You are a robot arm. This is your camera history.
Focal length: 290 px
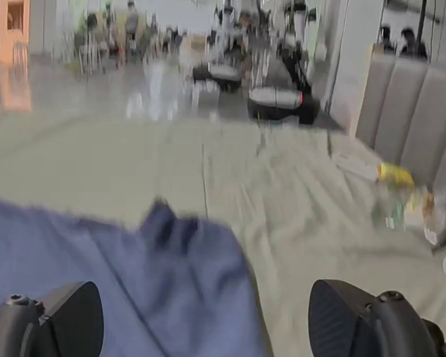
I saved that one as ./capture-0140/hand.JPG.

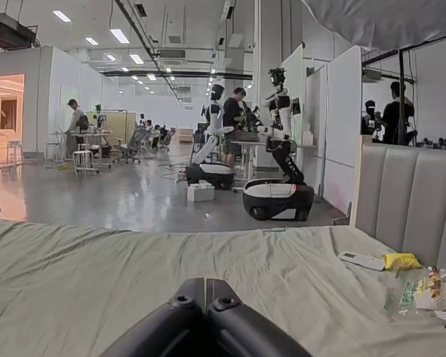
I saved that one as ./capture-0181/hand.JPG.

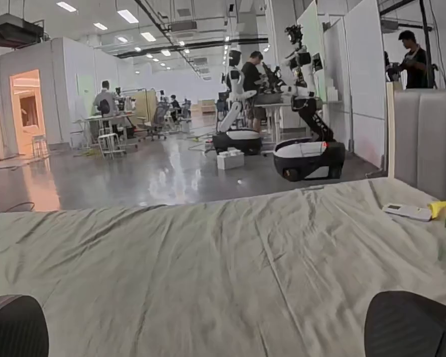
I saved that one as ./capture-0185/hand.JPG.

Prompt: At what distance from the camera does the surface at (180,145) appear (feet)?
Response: 18

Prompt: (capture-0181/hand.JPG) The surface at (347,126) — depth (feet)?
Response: 9

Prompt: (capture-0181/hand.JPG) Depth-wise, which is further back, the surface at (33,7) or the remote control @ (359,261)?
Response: surface at (33,7)

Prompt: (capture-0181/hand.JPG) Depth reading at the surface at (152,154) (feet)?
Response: 22

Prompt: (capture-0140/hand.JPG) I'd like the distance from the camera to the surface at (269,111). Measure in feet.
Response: 9

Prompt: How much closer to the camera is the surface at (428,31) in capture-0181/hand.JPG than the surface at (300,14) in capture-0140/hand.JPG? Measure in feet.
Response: 4

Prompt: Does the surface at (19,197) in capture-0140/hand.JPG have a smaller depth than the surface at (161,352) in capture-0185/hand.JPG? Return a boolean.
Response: false

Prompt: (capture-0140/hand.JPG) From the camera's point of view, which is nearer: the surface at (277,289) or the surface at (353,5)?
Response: surface at (277,289)

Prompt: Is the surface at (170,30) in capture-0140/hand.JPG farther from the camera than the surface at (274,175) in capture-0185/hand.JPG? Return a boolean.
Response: true

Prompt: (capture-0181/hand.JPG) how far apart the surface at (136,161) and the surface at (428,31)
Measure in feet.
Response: 21

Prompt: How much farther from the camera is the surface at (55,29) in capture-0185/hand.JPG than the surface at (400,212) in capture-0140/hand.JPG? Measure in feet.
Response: 18

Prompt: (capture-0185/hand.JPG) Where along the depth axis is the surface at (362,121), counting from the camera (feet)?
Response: 10

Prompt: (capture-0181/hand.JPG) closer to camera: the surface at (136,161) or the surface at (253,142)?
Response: surface at (253,142)

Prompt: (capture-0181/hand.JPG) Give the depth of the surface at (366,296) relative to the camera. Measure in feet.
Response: 2

